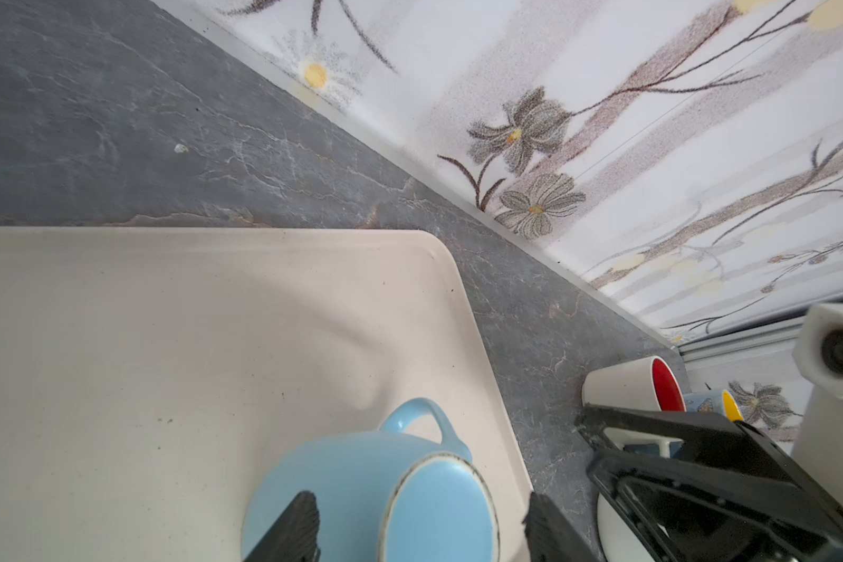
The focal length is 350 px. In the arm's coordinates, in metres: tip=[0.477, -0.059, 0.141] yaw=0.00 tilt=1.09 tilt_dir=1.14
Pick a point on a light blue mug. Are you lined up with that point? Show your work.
Light blue mug: pixel (394, 524)
Going straight down, the gripper lands at: (371, 510)
Offset right in the image ~ 0.008 m
Offset up in the image ~ -0.004 m
Image right, in the arm's axes = (cos(yaw), sin(yaw)) = (cos(0.00), sin(0.00)) = (1.000, 0.000)
Image up, in the arm's axes = (-sin(yaw), cos(yaw)) = (0.000, 1.000)
Move = offset right * image right + offset up * image up = 0.008 * (1.000, 0.000) + (-0.004) * (0.000, 1.000) = (0.008, -0.004) m
Target = tip + move = (0.477, -0.059) + (0.008, -0.004) = (0.485, -0.063) m
Length of the move = sqrt(0.008**2 + (-0.004)**2) = 0.009 m
Lined up (within 0.02 m)? 0.009 < 0.02, so yes
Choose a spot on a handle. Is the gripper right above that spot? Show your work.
Handle: pixel (419, 408)
Going straight down, the gripper lands at: (371, 510)
Offset right in the image ~ 0.066 m
Offset up in the image ~ 0.049 m
Image right, in the arm's axes = (cos(yaw), sin(yaw)) = (cos(0.00), sin(0.00)) = (1.000, 0.000)
Image up, in the arm's axes = (-sin(yaw), cos(yaw)) = (0.000, 1.000)
Move = offset right * image right + offset up * image up = 0.066 * (1.000, 0.000) + 0.049 * (0.000, 1.000) = (0.066, 0.049) m
Target = tip + move = (0.477, -0.059) + (0.066, 0.049) = (0.543, -0.010) m
Length of the move = sqrt(0.066**2 + 0.049**2) = 0.082 m
Lined up (within 0.02 m)? 0.082 >= 0.02, so no
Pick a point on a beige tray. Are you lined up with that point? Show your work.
Beige tray: pixel (127, 364)
Going straight down, the gripper lands at: (371, 510)
Offset right in the image ~ -0.074 m
Offset up in the image ~ 0.056 m
Image right, in the arm's axes = (cos(yaw), sin(yaw)) = (cos(0.00), sin(0.00)) = (1.000, 0.000)
Image up, in the arm's axes = (-sin(yaw), cos(yaw)) = (0.000, 1.000)
Move = offset right * image right + offset up * image up = -0.074 * (1.000, 0.000) + 0.056 * (0.000, 1.000) = (-0.074, 0.056) m
Target = tip + move = (0.477, -0.059) + (-0.074, 0.056) = (0.403, -0.003) m
Length of the move = sqrt((-0.074)**2 + 0.056**2) = 0.093 m
Lined up (within 0.02 m)? 0.093 >= 0.02, so no
